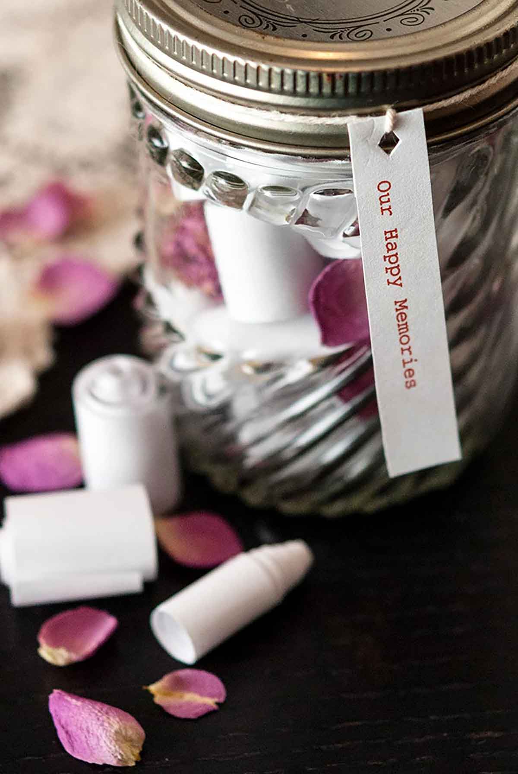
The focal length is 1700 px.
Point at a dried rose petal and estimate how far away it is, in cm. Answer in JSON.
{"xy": [96, 730], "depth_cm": 32.5}
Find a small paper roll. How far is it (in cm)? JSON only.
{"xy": [228, 599], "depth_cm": 33.9}
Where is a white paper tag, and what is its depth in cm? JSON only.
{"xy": [404, 294], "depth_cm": 31.5}
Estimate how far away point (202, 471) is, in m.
0.380
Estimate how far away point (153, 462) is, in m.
0.364
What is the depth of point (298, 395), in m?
0.352
